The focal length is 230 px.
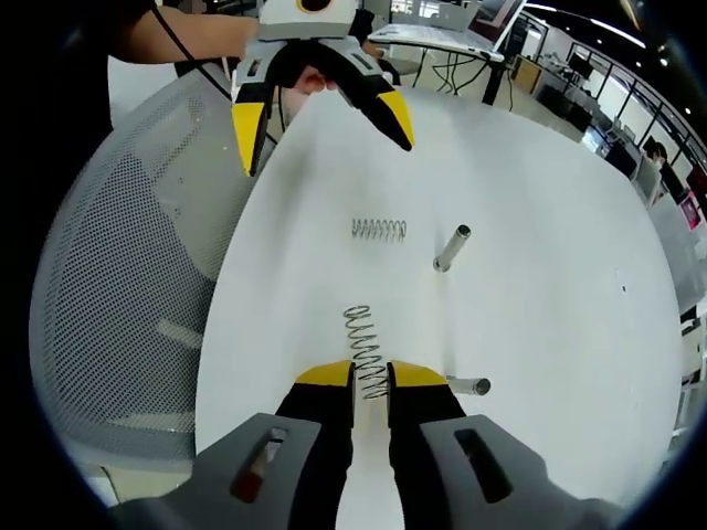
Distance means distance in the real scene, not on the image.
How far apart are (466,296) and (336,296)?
0.119 metres

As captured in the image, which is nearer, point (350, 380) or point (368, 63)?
point (350, 380)

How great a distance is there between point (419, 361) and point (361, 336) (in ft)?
0.169

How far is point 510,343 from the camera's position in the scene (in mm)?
178

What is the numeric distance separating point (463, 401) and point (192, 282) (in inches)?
11.08

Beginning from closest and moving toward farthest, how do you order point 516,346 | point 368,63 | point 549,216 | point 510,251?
1. point 368,63
2. point 516,346
3. point 510,251
4. point 549,216

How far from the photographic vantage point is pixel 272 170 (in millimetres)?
273

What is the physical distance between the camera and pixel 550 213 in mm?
262

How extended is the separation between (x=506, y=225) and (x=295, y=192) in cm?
25.4

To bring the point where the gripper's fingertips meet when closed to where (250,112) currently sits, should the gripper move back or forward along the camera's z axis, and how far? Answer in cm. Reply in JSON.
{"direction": "back", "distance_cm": 1.9}

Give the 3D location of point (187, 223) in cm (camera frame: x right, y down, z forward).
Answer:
(-18.5, -4.0, 19.4)

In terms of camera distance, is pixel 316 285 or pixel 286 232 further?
pixel 286 232

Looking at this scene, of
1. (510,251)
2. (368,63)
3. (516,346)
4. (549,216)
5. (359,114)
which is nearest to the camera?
(368,63)

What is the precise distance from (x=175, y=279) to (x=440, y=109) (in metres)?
0.511

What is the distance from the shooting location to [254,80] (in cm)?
10.9

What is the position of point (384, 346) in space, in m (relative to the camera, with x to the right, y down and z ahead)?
(0.018, 0.068, 0.179)

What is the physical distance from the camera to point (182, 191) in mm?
185

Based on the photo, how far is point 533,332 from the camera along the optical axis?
0.182 meters

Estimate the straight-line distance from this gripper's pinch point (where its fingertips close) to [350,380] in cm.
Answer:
3.9

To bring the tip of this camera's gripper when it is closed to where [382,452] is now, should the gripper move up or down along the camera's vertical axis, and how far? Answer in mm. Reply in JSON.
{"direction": "down", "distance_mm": 86}

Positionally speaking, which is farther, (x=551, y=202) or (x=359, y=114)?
(x=359, y=114)

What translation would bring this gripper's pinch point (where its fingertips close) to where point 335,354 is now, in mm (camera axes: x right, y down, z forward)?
(-26, 12, 49)

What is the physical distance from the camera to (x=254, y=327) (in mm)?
181

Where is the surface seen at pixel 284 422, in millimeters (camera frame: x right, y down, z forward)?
(-23, 48, 55)

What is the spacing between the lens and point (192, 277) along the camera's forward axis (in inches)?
7.81

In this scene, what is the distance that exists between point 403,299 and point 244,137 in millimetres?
171

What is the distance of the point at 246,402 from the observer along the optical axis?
150mm
